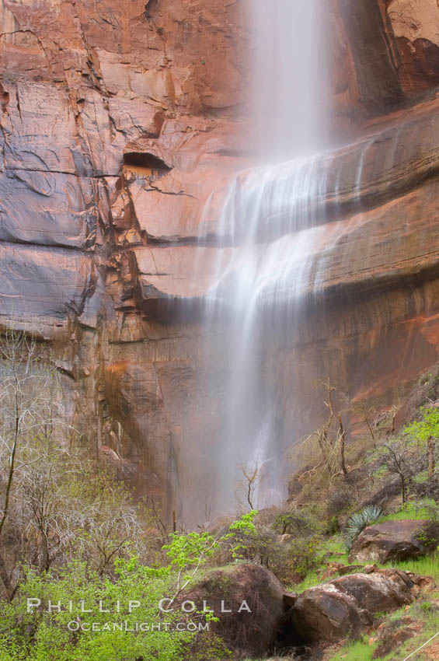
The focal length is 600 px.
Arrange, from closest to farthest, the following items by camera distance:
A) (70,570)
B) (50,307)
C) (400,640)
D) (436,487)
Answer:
(400,640)
(70,570)
(436,487)
(50,307)

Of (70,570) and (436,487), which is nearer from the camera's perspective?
(70,570)

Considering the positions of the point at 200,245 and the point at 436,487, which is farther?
the point at 200,245

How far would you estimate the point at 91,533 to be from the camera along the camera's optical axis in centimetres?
1098

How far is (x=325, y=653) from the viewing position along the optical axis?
845cm

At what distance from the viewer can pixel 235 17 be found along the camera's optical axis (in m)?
36.4

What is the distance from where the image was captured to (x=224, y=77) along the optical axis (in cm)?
3606

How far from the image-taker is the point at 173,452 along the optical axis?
25453 millimetres

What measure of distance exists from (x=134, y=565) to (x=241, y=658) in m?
2.23

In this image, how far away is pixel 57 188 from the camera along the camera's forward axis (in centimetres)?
2909

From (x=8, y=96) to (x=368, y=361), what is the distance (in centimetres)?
2226

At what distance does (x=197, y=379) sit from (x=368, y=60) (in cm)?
1835

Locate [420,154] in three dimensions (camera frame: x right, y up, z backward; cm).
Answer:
(766, 670, -2291)

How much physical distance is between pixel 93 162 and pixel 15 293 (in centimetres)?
809

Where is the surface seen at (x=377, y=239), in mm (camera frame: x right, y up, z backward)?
(5841, 3381, -22297)

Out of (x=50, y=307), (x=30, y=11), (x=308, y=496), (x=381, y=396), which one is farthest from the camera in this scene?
(x=30, y=11)

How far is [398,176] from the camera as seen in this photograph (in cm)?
2359

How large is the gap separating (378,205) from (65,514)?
1812cm

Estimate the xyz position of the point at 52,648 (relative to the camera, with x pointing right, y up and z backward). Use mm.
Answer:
(-2153, -4102, -7762)

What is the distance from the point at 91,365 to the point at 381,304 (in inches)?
503

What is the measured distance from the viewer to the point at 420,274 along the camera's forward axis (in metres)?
21.0

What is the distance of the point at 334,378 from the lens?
23203mm
